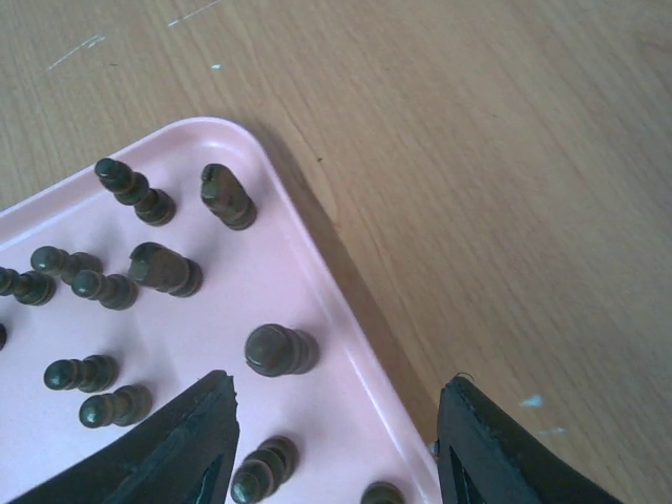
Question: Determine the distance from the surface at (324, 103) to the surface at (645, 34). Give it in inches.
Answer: Roughly 6.0 inches.

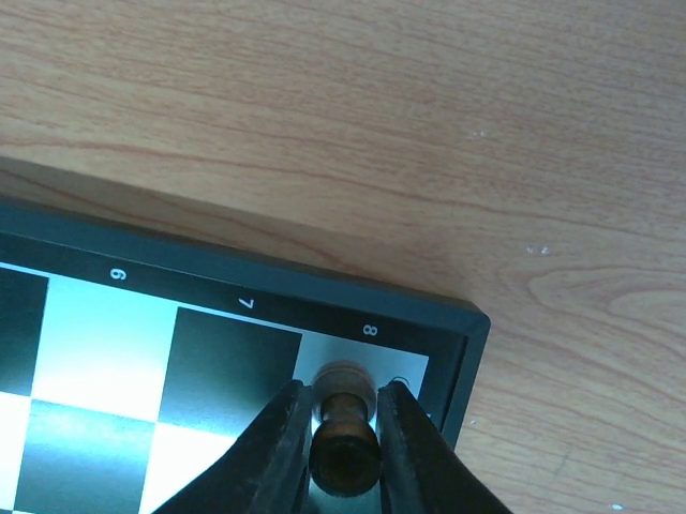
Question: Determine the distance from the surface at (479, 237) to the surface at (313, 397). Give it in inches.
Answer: Roughly 2.5 inches.

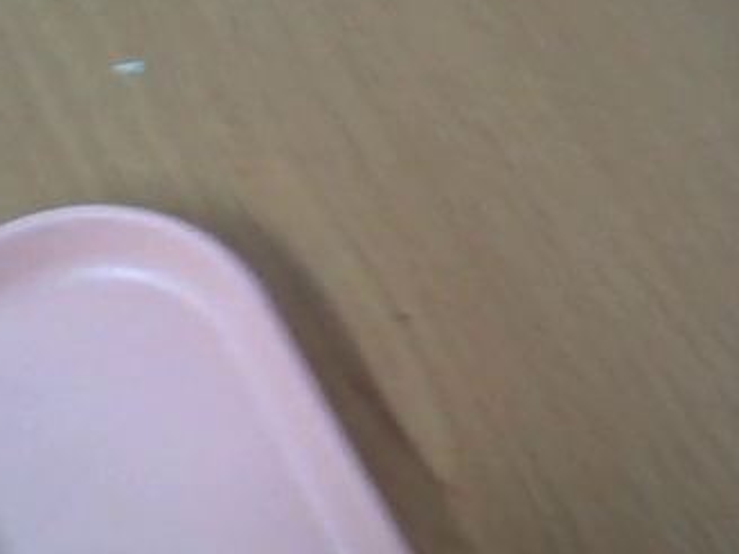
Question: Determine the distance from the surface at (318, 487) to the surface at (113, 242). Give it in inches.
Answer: Roughly 2.3 inches.

